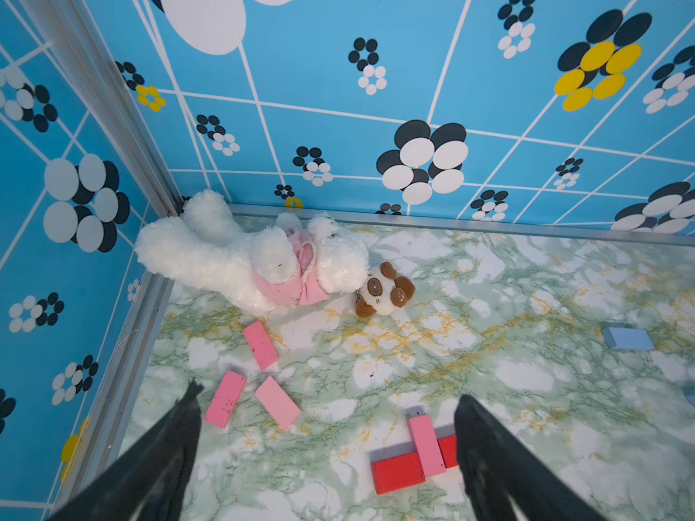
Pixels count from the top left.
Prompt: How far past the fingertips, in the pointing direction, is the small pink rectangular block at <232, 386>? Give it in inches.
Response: 8 inches

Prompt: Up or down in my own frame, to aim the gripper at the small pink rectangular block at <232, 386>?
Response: down

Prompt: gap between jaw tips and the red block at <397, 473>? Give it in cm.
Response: 35 centimetres

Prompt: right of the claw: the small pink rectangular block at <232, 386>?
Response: no

